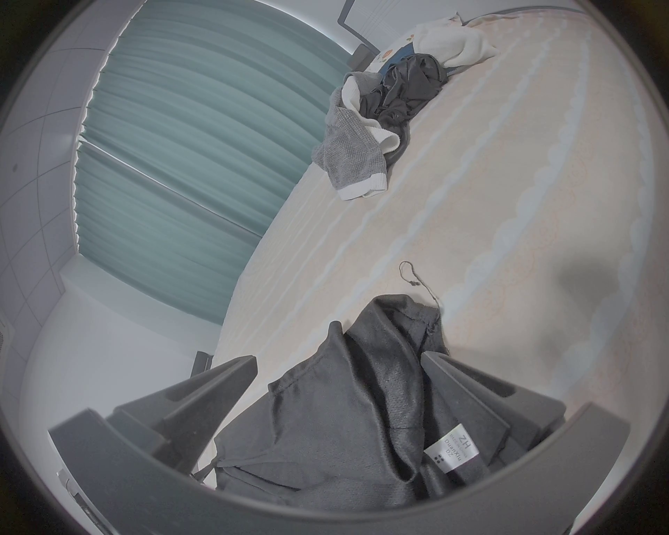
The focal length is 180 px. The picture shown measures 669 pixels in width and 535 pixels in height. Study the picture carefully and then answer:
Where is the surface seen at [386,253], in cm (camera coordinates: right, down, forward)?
(5.2, -1.4, 17.4)

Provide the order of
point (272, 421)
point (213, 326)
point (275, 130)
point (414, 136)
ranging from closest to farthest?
point (272, 421) < point (414, 136) < point (275, 130) < point (213, 326)

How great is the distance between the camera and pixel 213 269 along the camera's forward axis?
1769mm

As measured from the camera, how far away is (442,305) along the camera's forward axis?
0.109 metres

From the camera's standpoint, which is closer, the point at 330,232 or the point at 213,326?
the point at 330,232

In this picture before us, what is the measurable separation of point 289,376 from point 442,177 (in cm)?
26.2

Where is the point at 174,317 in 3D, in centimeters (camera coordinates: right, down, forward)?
(-212.2, 65.6, 186.0)

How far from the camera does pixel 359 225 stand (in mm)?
237

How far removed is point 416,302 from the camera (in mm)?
125

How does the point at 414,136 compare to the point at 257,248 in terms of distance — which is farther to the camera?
the point at 257,248

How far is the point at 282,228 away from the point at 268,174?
3.054 ft

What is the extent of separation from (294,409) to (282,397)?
0.076 ft

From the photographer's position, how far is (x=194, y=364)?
1724 mm

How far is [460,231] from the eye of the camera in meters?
0.117

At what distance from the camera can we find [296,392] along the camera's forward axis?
168mm

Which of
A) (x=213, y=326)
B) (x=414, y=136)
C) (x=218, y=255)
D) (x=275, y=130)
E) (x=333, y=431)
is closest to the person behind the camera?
(x=333, y=431)

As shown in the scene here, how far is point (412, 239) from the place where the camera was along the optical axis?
6.05 inches

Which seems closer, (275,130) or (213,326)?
(275,130)

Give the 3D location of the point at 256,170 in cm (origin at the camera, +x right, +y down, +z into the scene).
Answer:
(-62.7, -78.8, 129.1)

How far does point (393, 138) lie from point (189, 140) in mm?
1675

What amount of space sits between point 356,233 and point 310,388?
0.618 feet

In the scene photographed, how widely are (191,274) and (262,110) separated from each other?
5.924ft

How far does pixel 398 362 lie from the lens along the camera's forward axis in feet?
0.329
